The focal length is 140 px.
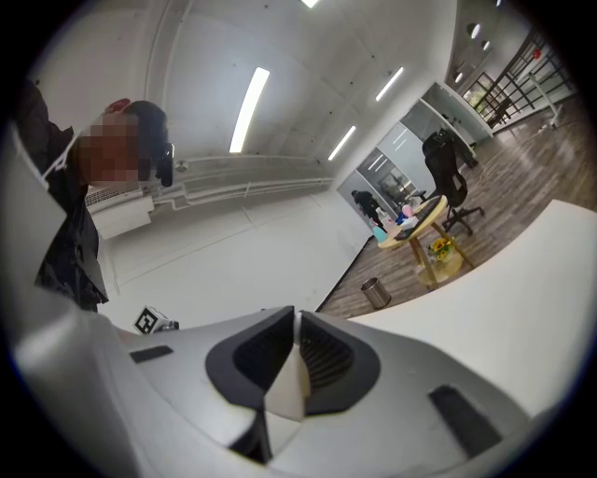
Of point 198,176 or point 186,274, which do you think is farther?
point 198,176

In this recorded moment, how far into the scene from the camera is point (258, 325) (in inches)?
3.16

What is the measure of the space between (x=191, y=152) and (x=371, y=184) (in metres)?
5.231

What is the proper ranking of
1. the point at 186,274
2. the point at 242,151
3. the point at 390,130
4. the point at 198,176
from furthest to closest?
the point at 390,130 → the point at 242,151 → the point at 198,176 → the point at 186,274

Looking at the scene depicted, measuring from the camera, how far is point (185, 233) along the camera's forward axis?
2.126m

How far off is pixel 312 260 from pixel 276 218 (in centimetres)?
131.2

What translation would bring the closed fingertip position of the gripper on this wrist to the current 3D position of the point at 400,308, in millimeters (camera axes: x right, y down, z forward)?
(242, 111, 149)

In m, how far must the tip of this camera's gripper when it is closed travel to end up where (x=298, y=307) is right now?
2.602

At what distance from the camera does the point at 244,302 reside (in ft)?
6.688

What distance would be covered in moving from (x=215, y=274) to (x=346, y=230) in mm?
3999

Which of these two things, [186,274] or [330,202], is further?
[330,202]

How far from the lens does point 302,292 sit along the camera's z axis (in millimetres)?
2599

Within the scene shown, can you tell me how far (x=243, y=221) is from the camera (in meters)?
2.886

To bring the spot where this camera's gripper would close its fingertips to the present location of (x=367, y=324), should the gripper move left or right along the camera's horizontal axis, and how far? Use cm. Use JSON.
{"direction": "right", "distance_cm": 18.2}

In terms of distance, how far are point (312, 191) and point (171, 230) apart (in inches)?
170.93

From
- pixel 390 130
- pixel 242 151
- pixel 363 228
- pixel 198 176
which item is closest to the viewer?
pixel 198 176

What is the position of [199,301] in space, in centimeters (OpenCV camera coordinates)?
(-144.4, 95.3, 171.5)

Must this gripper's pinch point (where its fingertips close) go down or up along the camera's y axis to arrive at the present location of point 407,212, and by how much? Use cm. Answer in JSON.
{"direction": "up", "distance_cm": 24.4}

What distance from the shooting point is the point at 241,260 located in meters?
2.391

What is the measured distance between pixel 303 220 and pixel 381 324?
11.774ft

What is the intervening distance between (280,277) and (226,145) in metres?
2.917

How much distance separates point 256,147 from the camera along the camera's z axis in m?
3.057

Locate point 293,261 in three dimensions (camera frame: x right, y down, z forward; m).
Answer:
(-0.081, 0.533, 2.904)

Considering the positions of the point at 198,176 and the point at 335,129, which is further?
the point at 335,129

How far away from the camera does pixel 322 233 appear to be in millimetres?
3863

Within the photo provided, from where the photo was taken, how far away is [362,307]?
1.660m

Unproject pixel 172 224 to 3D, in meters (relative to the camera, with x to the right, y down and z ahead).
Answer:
(-2.292, -0.218, 2.067)
